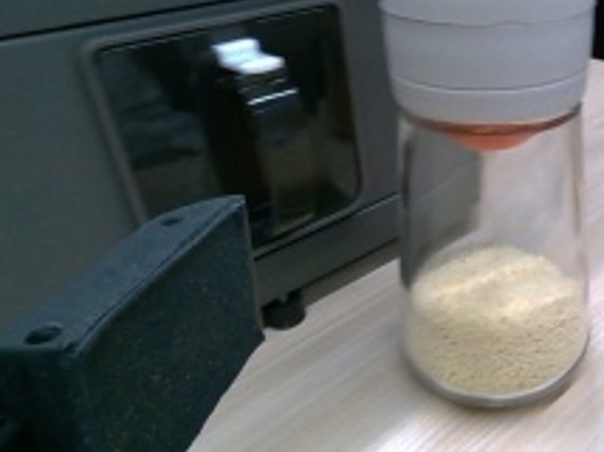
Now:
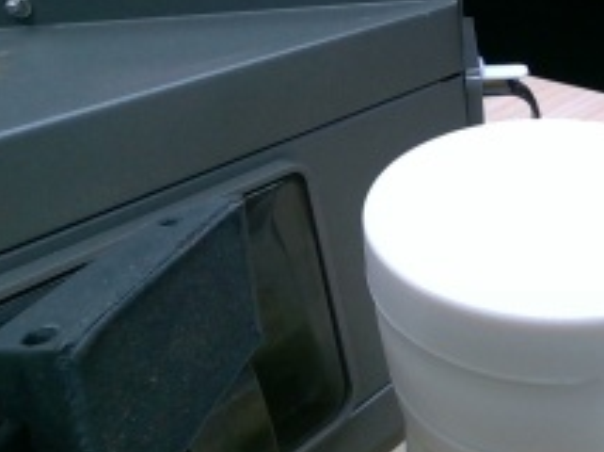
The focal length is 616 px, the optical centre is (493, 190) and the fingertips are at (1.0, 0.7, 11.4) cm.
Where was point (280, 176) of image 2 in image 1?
[320, 4]
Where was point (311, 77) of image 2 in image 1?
out of view
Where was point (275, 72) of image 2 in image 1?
out of view
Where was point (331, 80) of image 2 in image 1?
out of view
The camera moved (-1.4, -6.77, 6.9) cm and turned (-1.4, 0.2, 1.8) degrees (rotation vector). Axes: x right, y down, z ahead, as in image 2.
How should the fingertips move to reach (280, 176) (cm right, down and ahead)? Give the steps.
Match in image 1: (320, 4)
Lens distortion: small
Corrected for the turn = (320, 4) rotated by (1.4, -0.2, -1.8) degrees = (310, -7)
Parallax in y = -7 - 176 = -183 px
Pixels from centre = -7 - 190 = -197 px
Depth = (focal length * move down - pixels from centre * move ahead) / parallax = (616 * (-6.77) - (-197) * 6.9) / (-183) = (-4170.32 - (-1359.3)) / (-183) = -2811.02 / (-183) = 15.4 cm
Right of the camera = (x - centre x) * depth / focal length = (280 - 493) * 15.4 / 616 = -5.3 cm
Down from the camera = (y - centre y) * depth / focal length = (176 - 190) * 15.4 / 616 = -0.3 cm
From the fingertips = (right, down, depth) - fingertips = (-5.3, -0.3, 15.4) - (1.0, 0.7, 11.4) = (-6.3, -1.0, 4.0) cm
Would the fingertips close on that exact spot? no
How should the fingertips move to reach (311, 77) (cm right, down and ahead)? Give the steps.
Match in image 1: out of view, so can't triangulate
Depth ~ 16.0 cm
Right of the camera = (x - centre x) * depth / focal length = (311 - 493) * 16.0 / 616 = -4.7 cm
Down from the camera = (y - centre y) * depth / focal length = (77 - 190) * 16.0 / 616 = -2.9 cm
From the fingertips = (right, down, depth) - fingertips = (-4.7, -2.9, 16.0) - (1.0, 0.7, 11.4) = (-5.7, -3.6, 4.6) cm
Would the fingertips close on that exact spot? no
